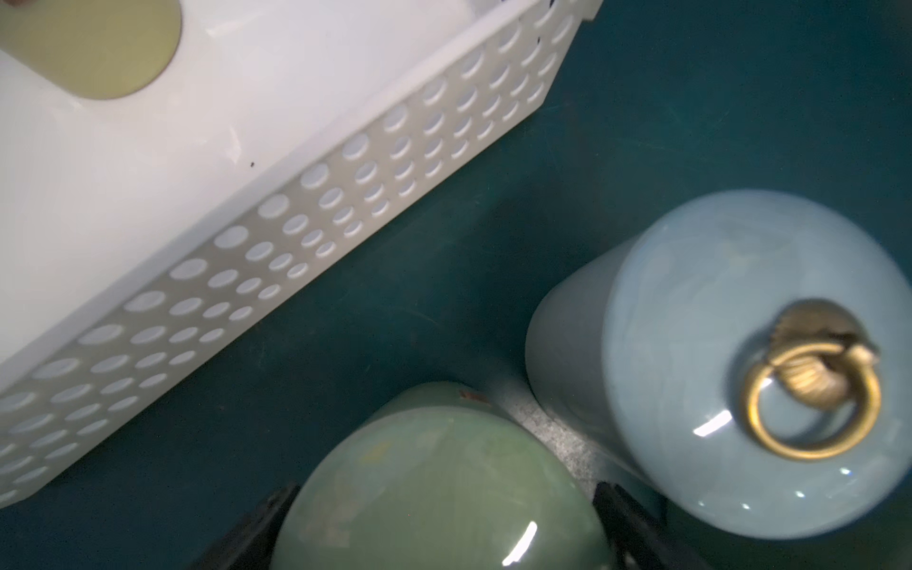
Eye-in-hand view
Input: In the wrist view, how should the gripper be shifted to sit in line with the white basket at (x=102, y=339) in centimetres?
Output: Correction is 9.4cm to the left and 4.3cm up.
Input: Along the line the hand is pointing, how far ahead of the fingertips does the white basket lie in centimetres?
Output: Around 1.1cm forward.
